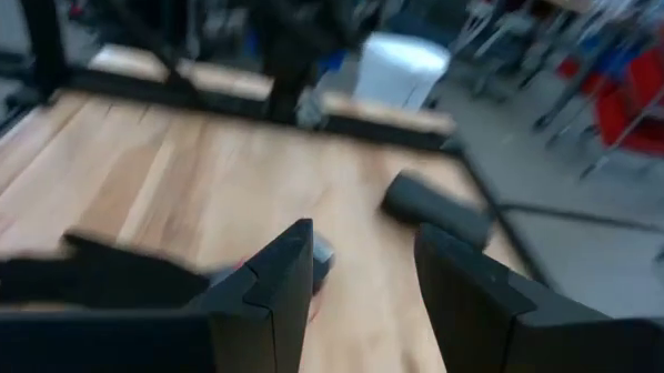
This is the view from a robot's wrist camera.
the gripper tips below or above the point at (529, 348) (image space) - above
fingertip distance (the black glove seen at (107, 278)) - 333 millimeters
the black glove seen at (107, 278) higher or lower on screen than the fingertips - lower
